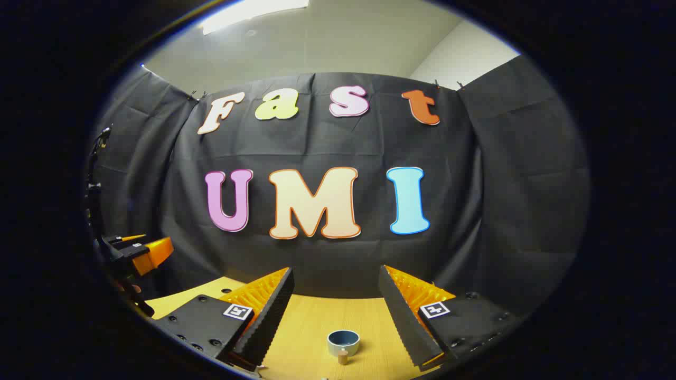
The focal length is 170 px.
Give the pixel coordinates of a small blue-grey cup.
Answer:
[343, 341]

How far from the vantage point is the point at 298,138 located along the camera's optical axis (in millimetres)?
684

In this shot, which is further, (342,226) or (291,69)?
(291,69)

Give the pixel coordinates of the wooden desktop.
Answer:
[311,327]

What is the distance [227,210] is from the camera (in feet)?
1.932

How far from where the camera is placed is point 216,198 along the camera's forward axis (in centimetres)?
56.8

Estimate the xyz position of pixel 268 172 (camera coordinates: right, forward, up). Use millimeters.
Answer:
(-290, 641, 103)

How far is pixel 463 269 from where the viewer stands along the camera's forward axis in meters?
0.579

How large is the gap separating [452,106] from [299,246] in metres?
1.200

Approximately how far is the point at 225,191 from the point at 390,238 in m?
0.703

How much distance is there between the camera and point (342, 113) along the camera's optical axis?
0.730 m

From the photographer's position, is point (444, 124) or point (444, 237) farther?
point (444, 124)

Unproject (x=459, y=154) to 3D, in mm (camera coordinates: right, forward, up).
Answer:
(595, 664, 226)

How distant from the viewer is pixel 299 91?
2.292ft

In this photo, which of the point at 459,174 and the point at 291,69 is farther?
the point at 291,69

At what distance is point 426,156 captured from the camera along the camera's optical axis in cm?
67.7

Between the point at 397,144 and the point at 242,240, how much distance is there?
0.815m

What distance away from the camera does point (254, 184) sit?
2.053ft

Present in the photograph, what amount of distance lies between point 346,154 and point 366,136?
13.8cm
